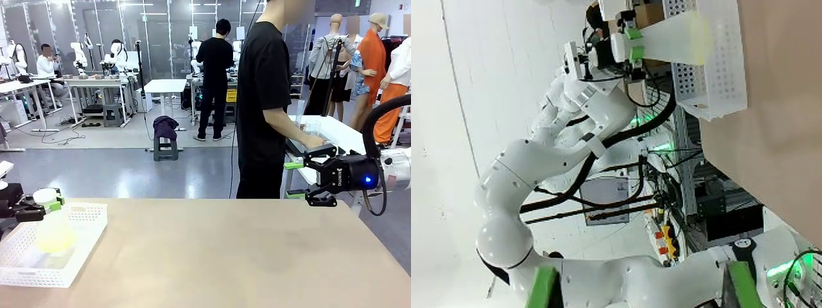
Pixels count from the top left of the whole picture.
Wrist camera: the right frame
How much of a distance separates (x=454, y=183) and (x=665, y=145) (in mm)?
2955

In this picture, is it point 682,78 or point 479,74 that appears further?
point 479,74

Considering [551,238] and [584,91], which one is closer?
[584,91]

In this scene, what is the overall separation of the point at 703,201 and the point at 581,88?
132.9cm

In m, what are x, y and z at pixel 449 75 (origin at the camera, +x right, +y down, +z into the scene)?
(-1.641, -0.789, 3.934)

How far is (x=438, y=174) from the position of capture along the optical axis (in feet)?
13.678

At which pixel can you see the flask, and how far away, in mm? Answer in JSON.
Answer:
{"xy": [682, 35], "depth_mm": 714}

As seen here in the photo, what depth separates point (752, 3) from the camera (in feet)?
1.969

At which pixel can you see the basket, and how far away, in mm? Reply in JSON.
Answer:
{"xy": [716, 26], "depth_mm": 662}

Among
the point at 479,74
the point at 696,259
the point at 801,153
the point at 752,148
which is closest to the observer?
the point at 801,153

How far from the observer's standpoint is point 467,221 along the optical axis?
4.374 meters

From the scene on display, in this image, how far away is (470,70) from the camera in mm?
3972

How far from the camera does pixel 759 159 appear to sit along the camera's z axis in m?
0.698

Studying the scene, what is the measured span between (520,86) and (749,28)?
371.3 centimetres

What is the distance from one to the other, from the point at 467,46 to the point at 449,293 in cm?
250.7

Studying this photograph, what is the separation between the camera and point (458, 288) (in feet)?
13.354

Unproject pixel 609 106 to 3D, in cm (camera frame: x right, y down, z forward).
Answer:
(-1.6, -10.1, 90.4)

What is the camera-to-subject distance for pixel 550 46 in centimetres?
408.1

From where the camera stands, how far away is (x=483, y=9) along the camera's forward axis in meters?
3.837
